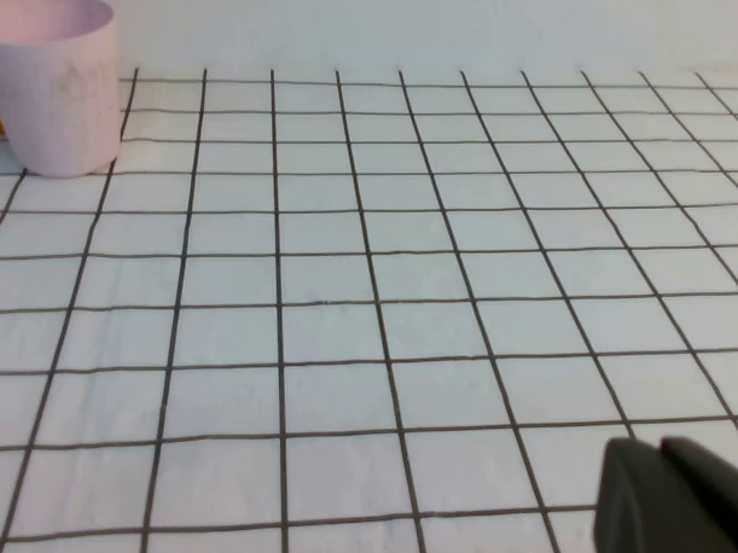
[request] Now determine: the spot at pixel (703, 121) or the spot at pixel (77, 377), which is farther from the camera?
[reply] the spot at pixel (703, 121)
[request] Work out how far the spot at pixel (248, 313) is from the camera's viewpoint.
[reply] ~14.0 in
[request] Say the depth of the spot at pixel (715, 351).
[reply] ~14.2 in
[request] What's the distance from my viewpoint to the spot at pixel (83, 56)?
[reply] ~15.3 in
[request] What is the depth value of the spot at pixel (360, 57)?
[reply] ~22.3 in
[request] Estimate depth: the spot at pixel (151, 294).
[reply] ~14.2 in
